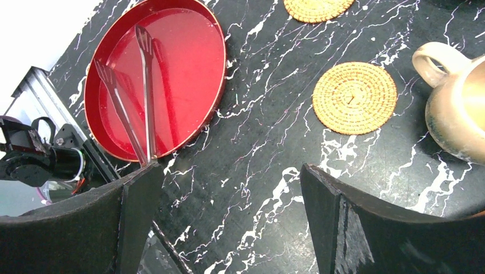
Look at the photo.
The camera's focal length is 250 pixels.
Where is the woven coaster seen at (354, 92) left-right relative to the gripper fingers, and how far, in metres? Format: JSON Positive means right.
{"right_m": 0.153}
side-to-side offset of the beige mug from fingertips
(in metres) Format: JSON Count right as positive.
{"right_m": 0.190}
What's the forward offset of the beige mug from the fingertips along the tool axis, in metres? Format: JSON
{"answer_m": 0.072}
